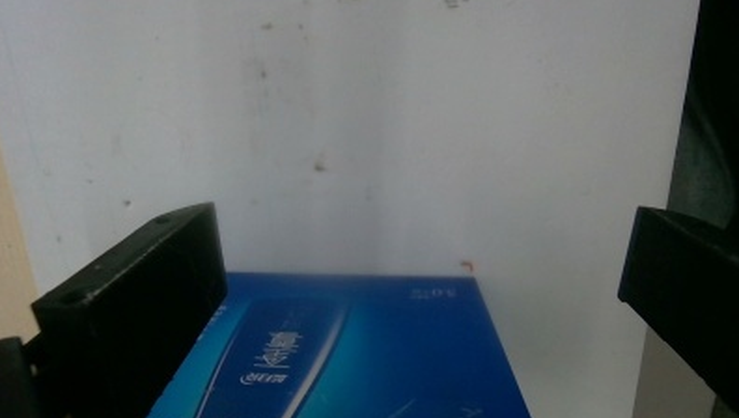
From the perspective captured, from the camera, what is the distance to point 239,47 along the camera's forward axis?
28.3 centimetres

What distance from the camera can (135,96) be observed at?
0.297 metres

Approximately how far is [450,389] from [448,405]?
0.45 inches

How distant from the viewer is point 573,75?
0.896ft

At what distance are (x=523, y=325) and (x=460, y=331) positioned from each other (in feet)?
0.363

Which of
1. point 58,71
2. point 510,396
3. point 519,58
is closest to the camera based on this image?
point 510,396

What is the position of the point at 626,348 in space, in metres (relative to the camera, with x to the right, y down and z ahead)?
(0.211, 0.114, 0.325)

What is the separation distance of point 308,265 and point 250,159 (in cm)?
9.3

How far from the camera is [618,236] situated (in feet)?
0.986

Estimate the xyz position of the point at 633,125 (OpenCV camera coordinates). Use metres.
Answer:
(0.187, -0.059, 0.279)

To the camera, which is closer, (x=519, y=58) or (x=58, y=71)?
(x=519, y=58)

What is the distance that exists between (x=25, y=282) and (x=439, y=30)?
1.271 ft

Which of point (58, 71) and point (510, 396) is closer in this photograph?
point (510, 396)

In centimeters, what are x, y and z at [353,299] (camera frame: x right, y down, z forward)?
(-1.1, 6.2, 28.1)

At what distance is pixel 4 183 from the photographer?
321 mm

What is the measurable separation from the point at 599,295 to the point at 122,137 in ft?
1.269

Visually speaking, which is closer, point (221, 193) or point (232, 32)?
point (232, 32)

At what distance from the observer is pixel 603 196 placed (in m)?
0.294

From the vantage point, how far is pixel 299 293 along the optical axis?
0.952 feet

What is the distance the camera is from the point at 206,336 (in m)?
0.237

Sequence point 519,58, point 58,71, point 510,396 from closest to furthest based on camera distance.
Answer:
point 510,396, point 519,58, point 58,71

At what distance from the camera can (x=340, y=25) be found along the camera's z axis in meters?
0.274

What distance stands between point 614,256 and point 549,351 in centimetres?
9.4
